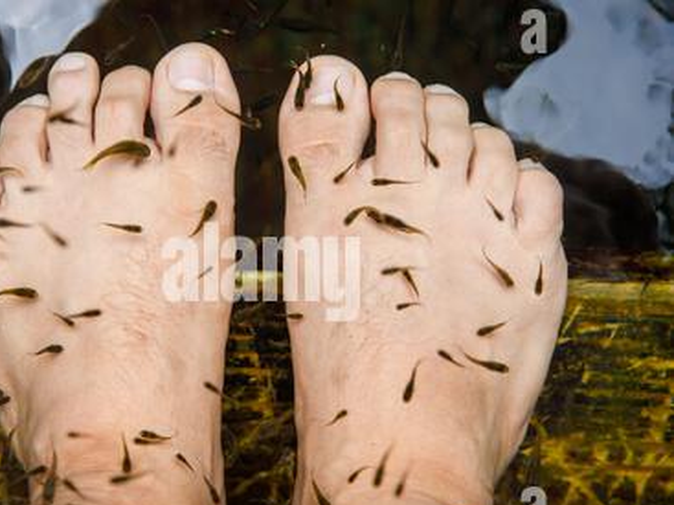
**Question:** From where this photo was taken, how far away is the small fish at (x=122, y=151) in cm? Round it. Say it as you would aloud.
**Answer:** Sixty centimetres.

